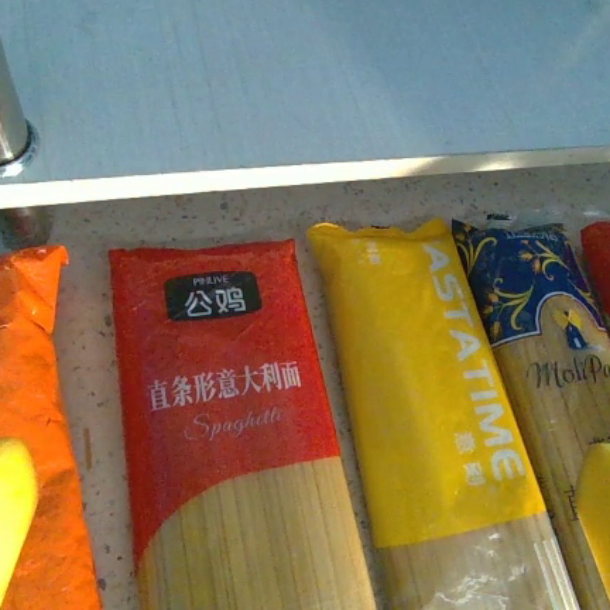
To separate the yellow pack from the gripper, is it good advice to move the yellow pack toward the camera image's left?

no

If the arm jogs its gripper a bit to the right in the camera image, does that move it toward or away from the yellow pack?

toward

